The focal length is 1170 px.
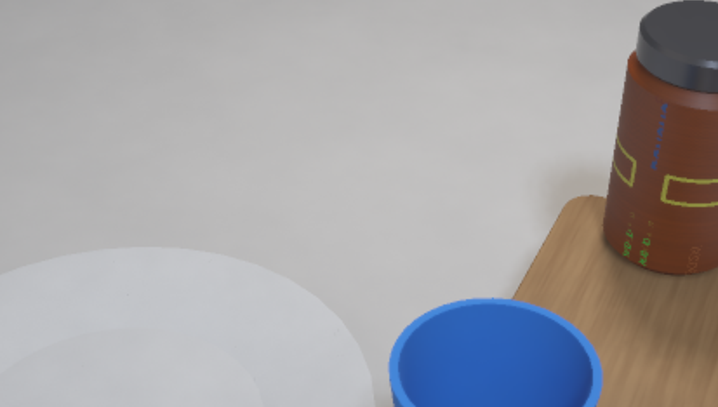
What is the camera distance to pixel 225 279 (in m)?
0.65

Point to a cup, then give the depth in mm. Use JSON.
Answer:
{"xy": [489, 393], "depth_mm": 409}

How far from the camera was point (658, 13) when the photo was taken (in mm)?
499

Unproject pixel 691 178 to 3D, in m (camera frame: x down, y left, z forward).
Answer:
(-0.011, -0.143, 0.494)

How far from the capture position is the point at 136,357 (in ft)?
2.01

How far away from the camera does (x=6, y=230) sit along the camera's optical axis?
707mm

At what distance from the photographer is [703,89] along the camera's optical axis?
0.47 metres

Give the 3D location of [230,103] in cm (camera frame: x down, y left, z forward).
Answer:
(-6.9, 8.8, 82.2)

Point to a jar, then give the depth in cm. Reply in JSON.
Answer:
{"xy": [689, 134], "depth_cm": 48.2}

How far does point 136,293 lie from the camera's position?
0.64 meters

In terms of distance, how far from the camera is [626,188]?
1.700 ft

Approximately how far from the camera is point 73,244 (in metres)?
0.70
